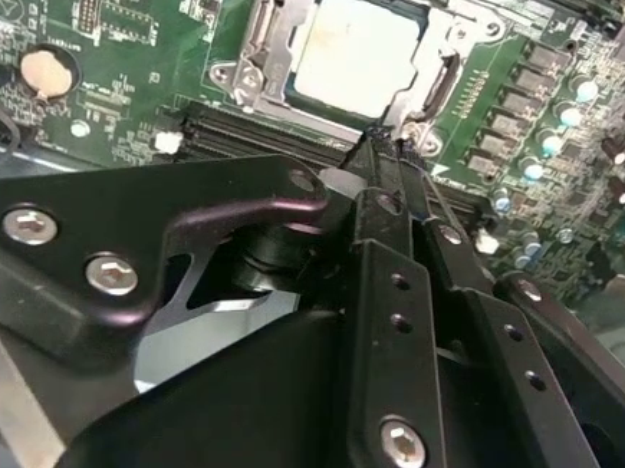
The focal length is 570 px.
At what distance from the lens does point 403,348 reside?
7.8 cm

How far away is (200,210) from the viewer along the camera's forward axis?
0.294ft

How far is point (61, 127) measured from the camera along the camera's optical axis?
251mm

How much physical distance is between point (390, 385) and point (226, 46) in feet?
0.604

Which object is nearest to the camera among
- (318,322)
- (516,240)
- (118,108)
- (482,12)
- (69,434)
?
(69,434)

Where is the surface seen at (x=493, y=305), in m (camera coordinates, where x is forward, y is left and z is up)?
(0.098, -0.031, -0.012)

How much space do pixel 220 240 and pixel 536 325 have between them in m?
0.061

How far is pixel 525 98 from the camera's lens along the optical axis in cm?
22.1

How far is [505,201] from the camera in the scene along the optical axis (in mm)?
251

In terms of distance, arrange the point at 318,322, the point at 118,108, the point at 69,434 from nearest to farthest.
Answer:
the point at 69,434, the point at 318,322, the point at 118,108

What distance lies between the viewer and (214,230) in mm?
94

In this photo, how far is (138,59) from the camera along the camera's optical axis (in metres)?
0.229

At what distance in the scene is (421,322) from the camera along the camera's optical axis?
85 mm

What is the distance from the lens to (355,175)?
135mm

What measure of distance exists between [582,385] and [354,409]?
5.4cm

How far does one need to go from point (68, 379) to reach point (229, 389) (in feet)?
0.061

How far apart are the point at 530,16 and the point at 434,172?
77 mm

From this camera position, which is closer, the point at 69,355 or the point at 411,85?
the point at 69,355

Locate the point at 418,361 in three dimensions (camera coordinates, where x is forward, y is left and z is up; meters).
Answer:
(0.077, -0.014, -0.017)

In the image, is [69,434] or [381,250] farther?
[381,250]

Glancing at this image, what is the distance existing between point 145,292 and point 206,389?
14mm

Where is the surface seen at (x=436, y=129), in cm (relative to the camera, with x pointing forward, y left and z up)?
(23.9, -5.3, 4.5)

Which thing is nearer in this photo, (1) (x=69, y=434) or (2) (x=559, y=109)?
(1) (x=69, y=434)
